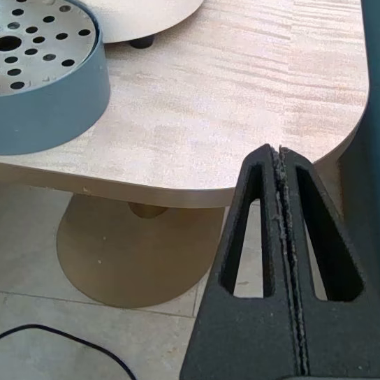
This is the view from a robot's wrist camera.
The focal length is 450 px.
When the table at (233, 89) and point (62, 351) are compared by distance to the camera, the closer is the table at (233, 89).
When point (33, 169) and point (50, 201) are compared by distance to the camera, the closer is point (33, 169).
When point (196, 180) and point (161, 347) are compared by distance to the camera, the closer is point (196, 180).
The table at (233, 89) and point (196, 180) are eighty-eight millimetres apart.
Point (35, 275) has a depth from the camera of one thousand fourteen millimetres.
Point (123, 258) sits one thousand twenty-nine millimetres from the camera.
